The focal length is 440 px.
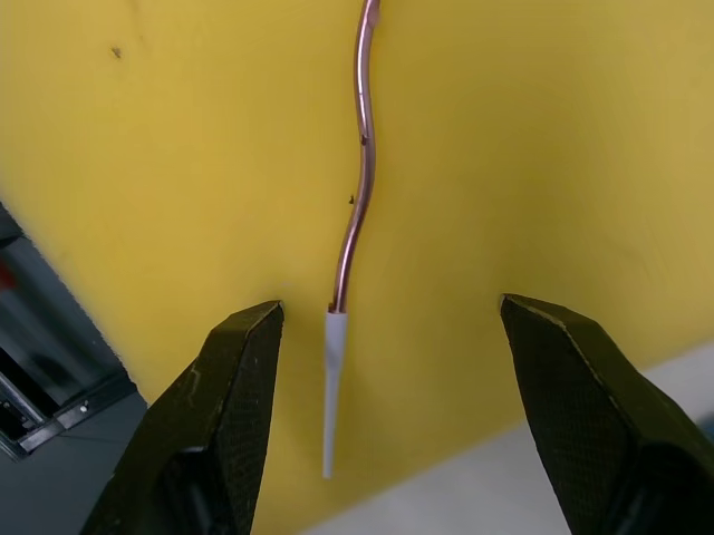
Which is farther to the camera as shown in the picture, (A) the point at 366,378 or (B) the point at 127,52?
(A) the point at 366,378

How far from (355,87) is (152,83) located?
0.041 meters

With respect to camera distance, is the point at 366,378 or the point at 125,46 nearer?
the point at 125,46

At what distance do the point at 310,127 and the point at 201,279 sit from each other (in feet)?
0.133

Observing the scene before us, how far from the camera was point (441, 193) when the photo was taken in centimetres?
9.5

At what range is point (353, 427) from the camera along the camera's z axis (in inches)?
4.32

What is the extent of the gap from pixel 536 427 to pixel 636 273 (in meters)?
0.048

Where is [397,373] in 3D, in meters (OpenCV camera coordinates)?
(0.010, 0.026, 0.107)

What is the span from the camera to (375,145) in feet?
0.295

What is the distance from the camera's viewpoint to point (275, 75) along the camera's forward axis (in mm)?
87

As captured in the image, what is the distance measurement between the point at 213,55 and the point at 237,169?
2.2 centimetres

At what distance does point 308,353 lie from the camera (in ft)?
0.340

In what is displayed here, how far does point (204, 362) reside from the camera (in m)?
0.071

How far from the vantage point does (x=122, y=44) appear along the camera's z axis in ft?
0.275

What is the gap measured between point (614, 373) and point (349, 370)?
0.057 meters

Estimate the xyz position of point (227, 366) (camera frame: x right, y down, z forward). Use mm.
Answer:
(-21, 16, 70)

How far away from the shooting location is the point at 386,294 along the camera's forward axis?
0.101 meters

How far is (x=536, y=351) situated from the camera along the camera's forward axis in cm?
8.5

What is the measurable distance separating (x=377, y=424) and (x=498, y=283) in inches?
1.81

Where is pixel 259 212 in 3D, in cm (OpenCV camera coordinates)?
(-2.1, -1.2, 9.4)
